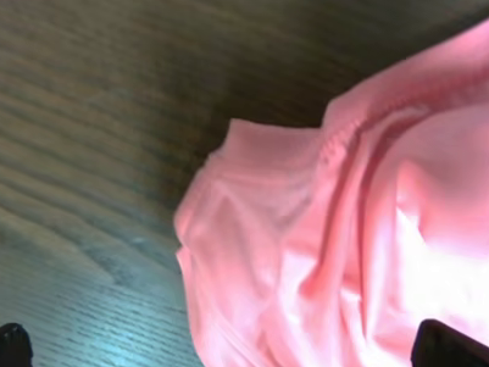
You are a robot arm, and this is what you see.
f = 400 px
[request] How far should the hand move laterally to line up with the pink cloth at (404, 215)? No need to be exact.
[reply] The off-center distance of the pink cloth at (404, 215) from the gripper centerline is 9 cm right.
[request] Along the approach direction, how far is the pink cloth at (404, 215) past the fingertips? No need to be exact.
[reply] Along where the gripper points, the separation between its tips and the pink cloth at (404, 215) is 9 cm.
